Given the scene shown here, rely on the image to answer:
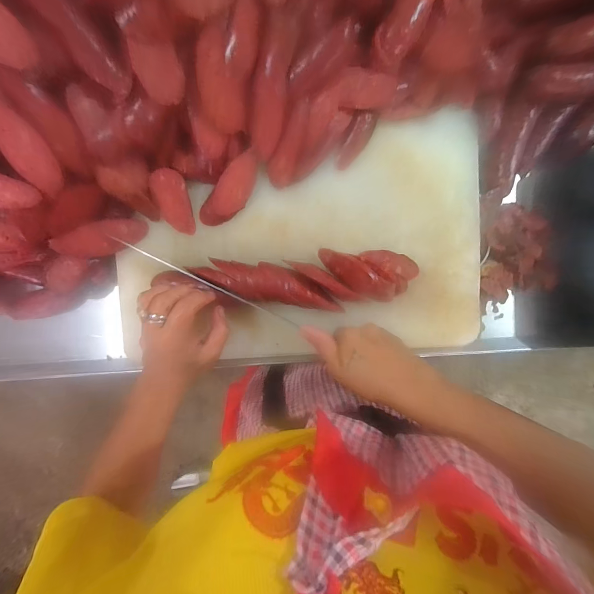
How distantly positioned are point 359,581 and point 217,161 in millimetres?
364

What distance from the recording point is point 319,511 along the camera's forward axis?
0.177 m

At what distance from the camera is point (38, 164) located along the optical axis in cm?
27.8

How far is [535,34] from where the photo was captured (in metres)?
0.323

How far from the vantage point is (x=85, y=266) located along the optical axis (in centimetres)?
33.8

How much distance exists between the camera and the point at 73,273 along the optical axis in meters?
0.337

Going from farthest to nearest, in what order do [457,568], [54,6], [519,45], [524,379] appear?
[524,379]
[519,45]
[54,6]
[457,568]

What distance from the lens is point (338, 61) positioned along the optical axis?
0.286m

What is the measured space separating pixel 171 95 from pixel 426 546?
0.404m

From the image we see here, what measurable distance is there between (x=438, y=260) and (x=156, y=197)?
13.46 inches

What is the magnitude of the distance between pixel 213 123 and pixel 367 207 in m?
0.188

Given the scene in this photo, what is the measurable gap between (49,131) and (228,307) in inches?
9.17

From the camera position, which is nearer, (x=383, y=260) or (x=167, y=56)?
(x=167, y=56)

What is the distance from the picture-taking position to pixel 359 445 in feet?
0.807

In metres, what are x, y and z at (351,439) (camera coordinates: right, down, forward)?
(0.047, 0.122, 0.249)

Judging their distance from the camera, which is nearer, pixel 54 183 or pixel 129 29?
pixel 129 29

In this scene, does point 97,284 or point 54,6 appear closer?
point 54,6

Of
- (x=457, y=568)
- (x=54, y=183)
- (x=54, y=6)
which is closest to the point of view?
(x=457, y=568)

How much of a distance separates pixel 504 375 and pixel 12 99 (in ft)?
5.342

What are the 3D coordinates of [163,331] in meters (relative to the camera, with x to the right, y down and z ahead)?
(-0.128, 0.032, 0.276)

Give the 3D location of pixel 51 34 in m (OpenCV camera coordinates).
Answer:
(-0.202, -0.217, 0.239)

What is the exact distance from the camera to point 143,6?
242mm

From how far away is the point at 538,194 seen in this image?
451 millimetres
